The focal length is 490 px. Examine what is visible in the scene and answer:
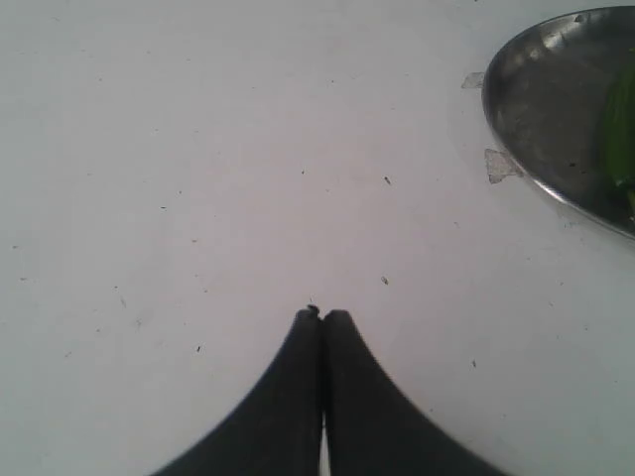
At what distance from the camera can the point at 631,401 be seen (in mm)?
196

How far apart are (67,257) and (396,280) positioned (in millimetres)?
179

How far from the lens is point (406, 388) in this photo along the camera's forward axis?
207 millimetres

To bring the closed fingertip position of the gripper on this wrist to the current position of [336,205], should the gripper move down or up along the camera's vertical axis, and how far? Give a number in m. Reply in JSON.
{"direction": "up", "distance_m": 0.038}

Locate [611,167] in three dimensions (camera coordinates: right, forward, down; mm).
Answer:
(158, 264, -26)

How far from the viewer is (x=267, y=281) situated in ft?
0.82

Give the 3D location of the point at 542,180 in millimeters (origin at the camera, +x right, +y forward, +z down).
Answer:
(125, 271, -19)

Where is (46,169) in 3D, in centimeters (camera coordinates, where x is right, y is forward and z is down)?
(-17.8, 32.5, -3.1)

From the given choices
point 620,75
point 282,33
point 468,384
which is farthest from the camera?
point 282,33

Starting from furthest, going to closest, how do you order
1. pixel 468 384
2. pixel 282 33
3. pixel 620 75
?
pixel 282 33 > pixel 620 75 > pixel 468 384

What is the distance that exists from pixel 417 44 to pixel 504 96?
3.95 inches

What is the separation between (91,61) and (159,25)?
7.5 centimetres

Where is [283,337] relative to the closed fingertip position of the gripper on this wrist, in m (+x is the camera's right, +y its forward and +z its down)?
(-0.017, 0.107, 0.025)

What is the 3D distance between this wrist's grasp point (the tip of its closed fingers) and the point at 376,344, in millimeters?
108

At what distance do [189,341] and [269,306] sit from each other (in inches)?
1.59

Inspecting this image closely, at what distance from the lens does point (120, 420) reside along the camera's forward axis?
0.678 feet

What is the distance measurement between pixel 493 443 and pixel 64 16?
0.52 metres

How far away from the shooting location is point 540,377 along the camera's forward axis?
20.5 centimetres

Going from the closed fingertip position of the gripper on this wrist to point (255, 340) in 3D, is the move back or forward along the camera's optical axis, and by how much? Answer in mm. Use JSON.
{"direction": "forward", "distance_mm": 108}

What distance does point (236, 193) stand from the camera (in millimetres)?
295

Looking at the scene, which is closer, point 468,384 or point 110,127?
point 468,384

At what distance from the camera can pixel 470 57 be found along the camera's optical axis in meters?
0.38

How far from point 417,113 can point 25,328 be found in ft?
0.86

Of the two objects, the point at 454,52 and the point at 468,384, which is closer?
the point at 468,384

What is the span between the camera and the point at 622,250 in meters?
0.24

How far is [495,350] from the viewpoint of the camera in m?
0.21

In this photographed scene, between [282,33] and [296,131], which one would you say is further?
[282,33]
